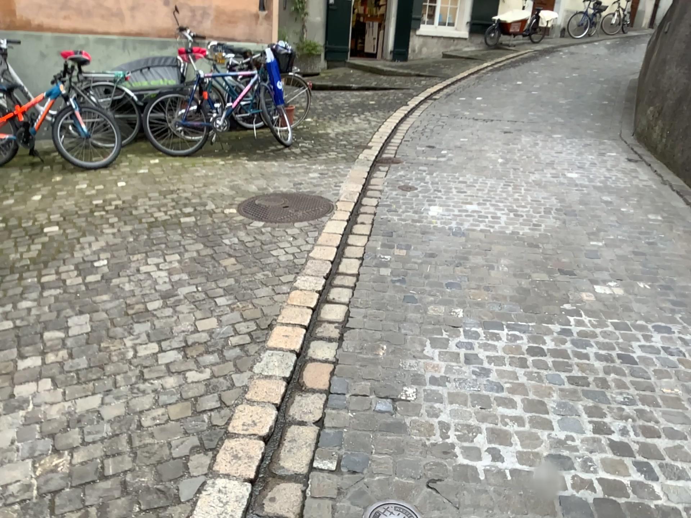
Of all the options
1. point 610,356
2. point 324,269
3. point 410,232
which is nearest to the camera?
point 610,356

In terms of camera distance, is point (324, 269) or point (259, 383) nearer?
point (259, 383)

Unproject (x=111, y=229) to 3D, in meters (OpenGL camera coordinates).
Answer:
(-1.64, 0.21, -4.08)

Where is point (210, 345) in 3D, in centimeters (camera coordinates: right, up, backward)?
(-59, -39, -260)

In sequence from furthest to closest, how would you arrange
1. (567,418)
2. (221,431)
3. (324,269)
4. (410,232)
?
(410,232) → (324,269) → (567,418) → (221,431)

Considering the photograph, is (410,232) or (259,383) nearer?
(259,383)

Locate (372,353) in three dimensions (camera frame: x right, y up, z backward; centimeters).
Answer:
(15, -44, -264)

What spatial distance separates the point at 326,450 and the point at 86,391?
1019mm

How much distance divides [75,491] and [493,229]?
326 centimetres

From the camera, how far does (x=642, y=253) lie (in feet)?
12.6

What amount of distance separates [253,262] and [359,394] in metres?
1.38

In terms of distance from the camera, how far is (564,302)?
3168mm

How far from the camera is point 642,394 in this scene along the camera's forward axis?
2408 mm

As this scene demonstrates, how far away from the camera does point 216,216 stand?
4285mm

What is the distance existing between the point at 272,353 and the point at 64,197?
3275 mm

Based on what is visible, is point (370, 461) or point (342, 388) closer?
point (370, 461)

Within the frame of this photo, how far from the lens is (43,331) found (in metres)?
2.75

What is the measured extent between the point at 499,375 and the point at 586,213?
260cm

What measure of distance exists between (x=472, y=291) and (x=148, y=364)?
1.80m

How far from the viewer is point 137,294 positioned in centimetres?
310

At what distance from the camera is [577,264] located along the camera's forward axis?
3656 mm

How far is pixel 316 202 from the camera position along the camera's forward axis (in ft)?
14.9

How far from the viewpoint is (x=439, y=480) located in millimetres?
1932
